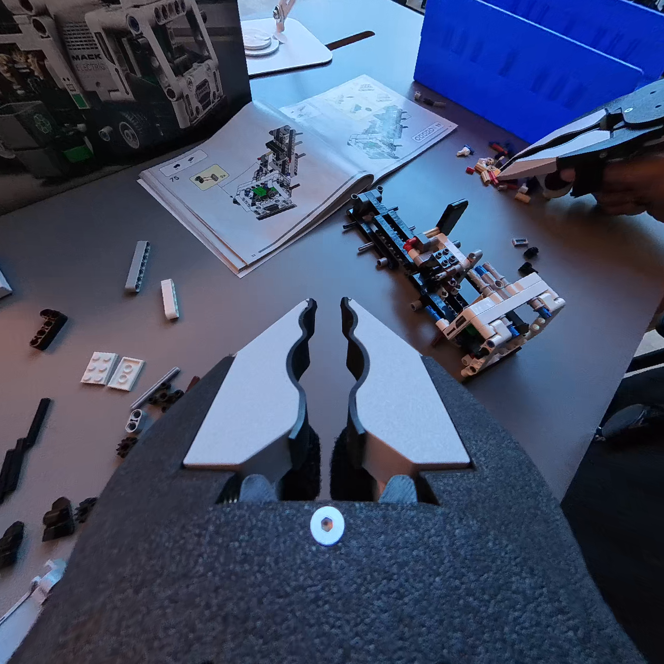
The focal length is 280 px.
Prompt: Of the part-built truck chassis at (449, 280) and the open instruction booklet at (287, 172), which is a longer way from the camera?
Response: the open instruction booklet

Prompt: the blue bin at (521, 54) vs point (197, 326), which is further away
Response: the blue bin at (521, 54)

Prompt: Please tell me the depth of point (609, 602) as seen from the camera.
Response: ~6.5 in

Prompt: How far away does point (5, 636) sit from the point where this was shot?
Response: ~5.7 in

